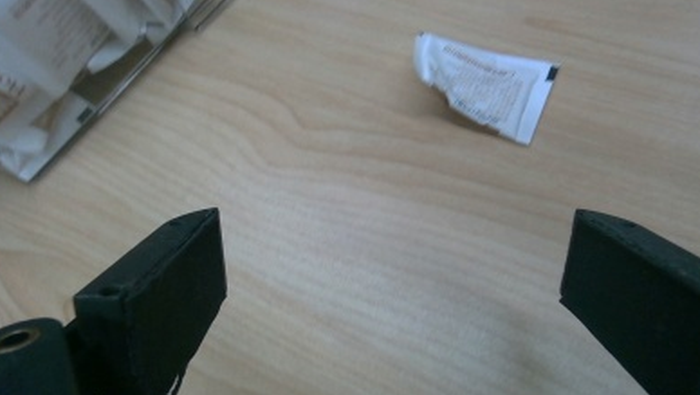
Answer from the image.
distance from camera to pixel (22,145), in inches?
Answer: Close to 7.6 in.
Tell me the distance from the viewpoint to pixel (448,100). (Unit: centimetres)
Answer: 17.0 cm from the camera.
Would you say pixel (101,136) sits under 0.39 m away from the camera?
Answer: Yes.
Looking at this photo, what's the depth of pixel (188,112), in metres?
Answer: About 0.211 m from the camera.
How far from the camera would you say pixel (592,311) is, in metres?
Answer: Pixel (592,311) sits about 0.084 m away.
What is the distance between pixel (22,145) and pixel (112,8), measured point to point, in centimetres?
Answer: The distance is about 8.3 cm.
